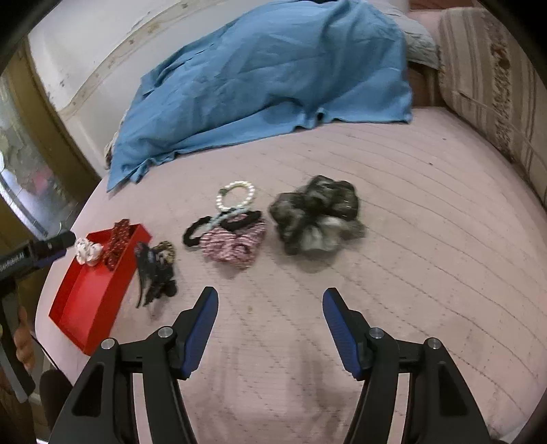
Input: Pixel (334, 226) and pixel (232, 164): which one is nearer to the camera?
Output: Pixel (334, 226)
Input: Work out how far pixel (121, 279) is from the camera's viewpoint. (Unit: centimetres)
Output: Approximately 25.4 cm
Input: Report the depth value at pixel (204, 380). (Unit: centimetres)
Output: Approximately 15.6 cm
